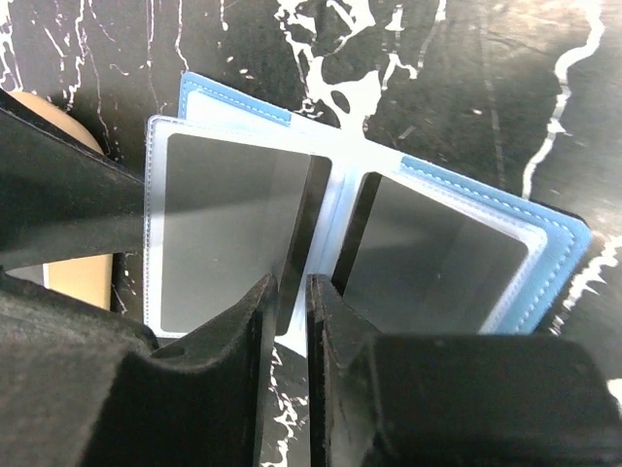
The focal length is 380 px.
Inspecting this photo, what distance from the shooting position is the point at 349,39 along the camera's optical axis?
12.2 centimetres

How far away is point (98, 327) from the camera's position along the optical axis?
0.235ft

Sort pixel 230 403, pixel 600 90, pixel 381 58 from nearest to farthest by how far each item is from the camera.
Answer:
1. pixel 230 403
2. pixel 600 90
3. pixel 381 58

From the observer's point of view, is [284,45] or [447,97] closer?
[447,97]

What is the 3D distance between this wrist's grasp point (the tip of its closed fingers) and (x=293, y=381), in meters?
0.068

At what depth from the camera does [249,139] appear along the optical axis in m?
0.136

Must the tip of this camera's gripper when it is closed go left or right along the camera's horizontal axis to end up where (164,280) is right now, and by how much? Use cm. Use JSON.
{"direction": "left", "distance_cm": 4.9}

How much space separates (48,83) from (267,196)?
0.552 ft

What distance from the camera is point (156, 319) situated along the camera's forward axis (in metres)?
0.158

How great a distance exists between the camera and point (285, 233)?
146 mm

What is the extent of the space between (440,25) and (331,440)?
0.110 meters

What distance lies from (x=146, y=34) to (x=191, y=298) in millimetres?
116

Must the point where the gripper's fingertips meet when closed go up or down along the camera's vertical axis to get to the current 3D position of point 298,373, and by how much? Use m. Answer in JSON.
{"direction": "down", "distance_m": 0.049}

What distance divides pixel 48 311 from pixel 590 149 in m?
0.130

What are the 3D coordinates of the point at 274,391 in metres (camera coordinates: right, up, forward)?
(-0.020, -0.081, 0.201)

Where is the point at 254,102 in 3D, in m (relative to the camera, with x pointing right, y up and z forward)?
(-0.022, 0.051, 0.146)

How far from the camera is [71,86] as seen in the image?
0.669ft

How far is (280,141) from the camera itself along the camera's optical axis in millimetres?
136

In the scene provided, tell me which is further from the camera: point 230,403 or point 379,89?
point 379,89

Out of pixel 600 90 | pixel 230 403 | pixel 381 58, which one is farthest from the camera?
pixel 381 58

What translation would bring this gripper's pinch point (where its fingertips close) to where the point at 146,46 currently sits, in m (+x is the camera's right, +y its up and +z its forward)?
(-0.065, 0.101, 0.018)

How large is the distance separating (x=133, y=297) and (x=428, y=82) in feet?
0.696

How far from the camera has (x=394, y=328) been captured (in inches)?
5.41

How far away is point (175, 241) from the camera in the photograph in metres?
0.141

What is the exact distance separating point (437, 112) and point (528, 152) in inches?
1.11

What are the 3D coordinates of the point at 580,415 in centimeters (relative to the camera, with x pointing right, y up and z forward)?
(2.2, -1.4, 3.0)
